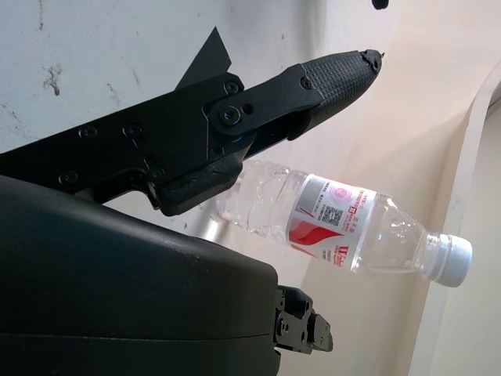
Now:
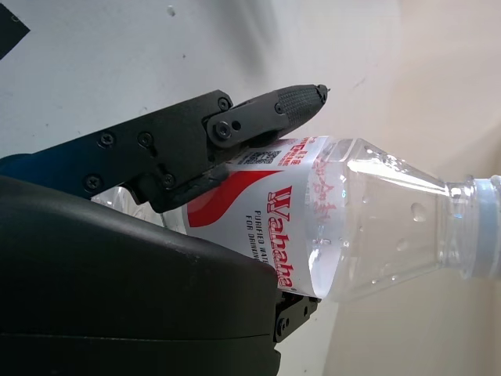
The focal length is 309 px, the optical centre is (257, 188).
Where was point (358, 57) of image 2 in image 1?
[366, 46]
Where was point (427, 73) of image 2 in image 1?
[411, 59]
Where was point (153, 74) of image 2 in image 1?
[266, 76]
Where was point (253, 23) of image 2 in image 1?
[315, 29]
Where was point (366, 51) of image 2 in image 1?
[372, 39]
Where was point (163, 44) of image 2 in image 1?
[274, 53]
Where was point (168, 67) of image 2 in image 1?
[273, 70]
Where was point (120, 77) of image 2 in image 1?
[253, 79]
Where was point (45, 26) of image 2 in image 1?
[235, 51]
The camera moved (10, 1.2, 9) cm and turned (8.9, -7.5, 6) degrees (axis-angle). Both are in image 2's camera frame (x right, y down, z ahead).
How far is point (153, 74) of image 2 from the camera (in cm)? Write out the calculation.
Match in image 1: (266, 76)
Lens distortion: small
Corrected for the turn = (266, 76) rotated by (-8.9, 7.5, -6) degrees = (297, 125)
Shift in x = 297 − 153 = 144 px
Pixels from centre = 297 − 257 = 40 px
Depth = (focal length × move right − pixels from centre × move ahead) / shift = (309 × 10 − 40 × 9) / 144 = (3090 − 360) / 144 = 2730 / 144 = 19.0 cm
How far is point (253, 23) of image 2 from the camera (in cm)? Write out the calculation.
Match in image 1: (315, 29)
Lens distortion: small
Corrected for the turn = (315, 29) rotated by (-8.9, 7.5, -6) degrees = (339, 75)
Shift in x = 339 − 253 = 86 px
Pixels from centre = 339 − 257 = 82 px
Depth = (focal length × move right − pixels from centre × move ahead) / shift = (309 × 10 − 82 × 9) / 86 = (3090 − 738) / 86 = 2352 / 86 = 27.3 cm
